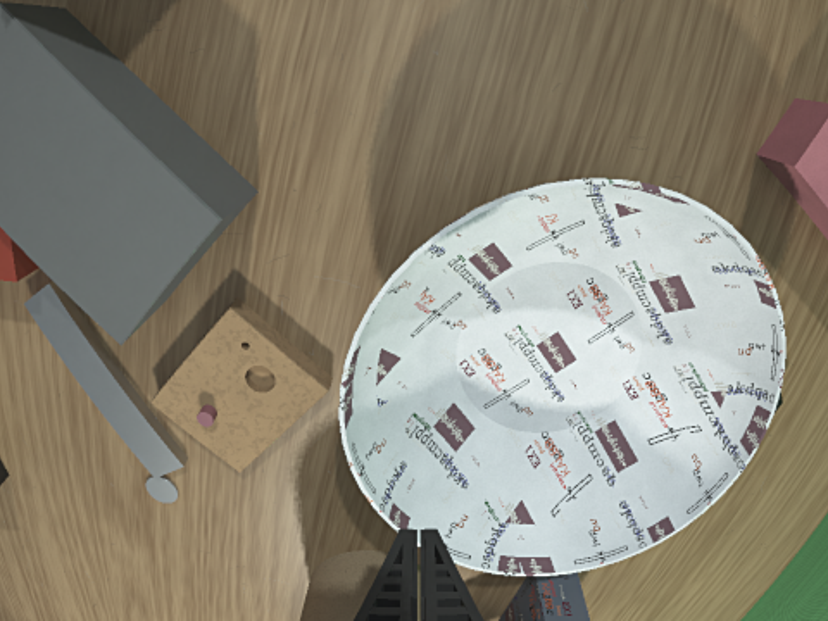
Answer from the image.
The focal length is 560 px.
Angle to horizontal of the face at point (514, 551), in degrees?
65 degrees

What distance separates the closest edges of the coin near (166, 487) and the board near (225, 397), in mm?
50 mm

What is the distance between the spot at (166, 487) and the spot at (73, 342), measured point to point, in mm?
103 mm

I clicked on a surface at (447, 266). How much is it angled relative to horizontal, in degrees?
46 degrees

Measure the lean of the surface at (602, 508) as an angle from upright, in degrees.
39 degrees

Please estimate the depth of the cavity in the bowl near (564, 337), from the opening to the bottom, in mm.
55 mm

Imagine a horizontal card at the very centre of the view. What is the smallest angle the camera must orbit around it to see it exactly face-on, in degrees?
23 degrees

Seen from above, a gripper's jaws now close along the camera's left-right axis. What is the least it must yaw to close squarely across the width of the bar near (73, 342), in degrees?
29 degrees

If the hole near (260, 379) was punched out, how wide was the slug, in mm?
15 mm

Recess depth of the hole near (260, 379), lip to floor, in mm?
5 mm

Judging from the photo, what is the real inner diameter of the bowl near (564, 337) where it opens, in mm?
183 mm

